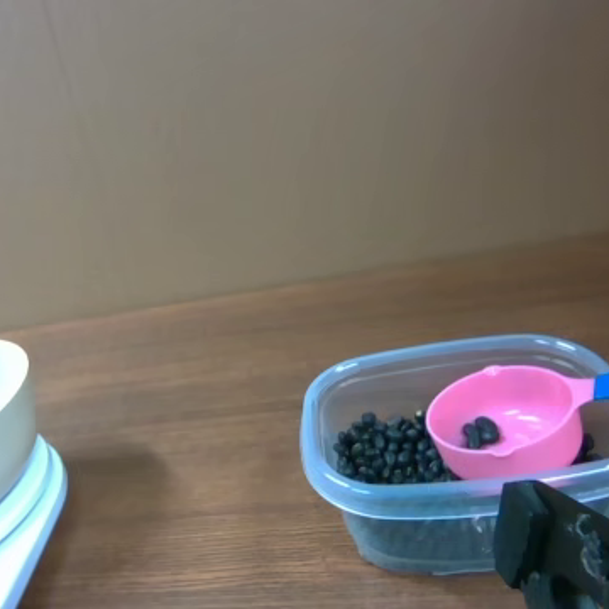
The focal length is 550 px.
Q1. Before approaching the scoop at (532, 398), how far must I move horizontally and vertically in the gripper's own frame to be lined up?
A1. 0.156 metres to the right / 0.101 metres down.

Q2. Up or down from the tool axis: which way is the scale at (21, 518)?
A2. Down.

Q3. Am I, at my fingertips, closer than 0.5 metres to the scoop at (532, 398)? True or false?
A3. True.

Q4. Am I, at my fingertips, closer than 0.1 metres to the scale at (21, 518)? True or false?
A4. False.

